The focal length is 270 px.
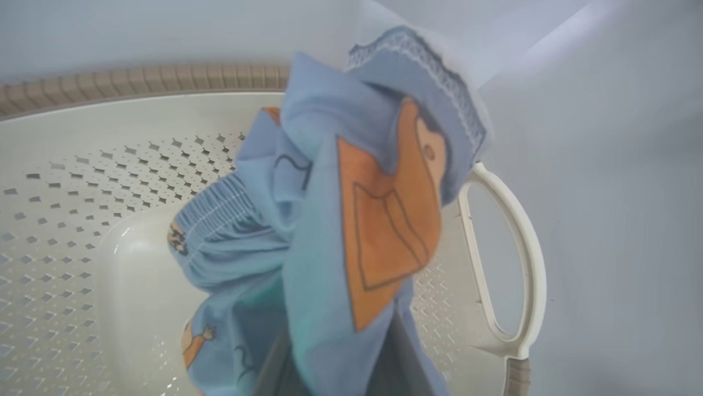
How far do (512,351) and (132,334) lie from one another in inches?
11.56

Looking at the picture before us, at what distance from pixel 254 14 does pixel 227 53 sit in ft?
0.08

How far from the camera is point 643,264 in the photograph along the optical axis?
387 millimetres

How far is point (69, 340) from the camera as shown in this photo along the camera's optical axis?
171 millimetres

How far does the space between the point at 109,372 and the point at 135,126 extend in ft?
0.64

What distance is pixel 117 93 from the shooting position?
0.402 ft

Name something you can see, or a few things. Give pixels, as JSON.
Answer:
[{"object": "clothes", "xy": [329, 220]}]

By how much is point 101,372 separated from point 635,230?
0.67 m

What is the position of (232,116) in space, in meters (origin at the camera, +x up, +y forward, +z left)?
(0.054, 0.149, 0.069)

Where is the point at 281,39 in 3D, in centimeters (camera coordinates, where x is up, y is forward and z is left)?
(8.5, 12.9, 3.6)

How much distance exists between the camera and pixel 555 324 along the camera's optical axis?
1.080 feet

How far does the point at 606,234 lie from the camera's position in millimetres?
382

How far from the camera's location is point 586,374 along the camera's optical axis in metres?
0.32

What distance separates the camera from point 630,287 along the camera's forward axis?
14.63 inches

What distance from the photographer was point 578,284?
0.35 metres

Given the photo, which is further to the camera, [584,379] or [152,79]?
[584,379]

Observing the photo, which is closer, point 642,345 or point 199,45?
point 199,45

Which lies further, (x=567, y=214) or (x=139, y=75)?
(x=567, y=214)
